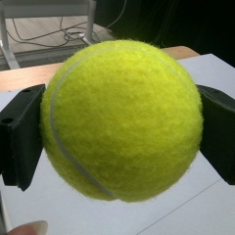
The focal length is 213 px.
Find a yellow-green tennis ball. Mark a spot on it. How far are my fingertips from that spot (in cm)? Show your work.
Where the fingertips would meet: at (114, 108), depth ≈ 10.8 cm
Yellow-green tennis ball: at (119, 119), depth ≈ 7.7 cm
Forward = object depth - fingertip depth = 7.7 - 10.8 = -3.1 cm
Right of the fingertips ≈ 0.1 cm
Down from the fingertips ≈ 0.5 cm
Straight-line distance = √(forward² + right² + down²) = √((-3.1)² + 0.1² + 0.5²) = 3.1 cm
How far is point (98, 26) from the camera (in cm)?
247.4
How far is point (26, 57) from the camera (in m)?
1.78
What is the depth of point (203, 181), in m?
0.30
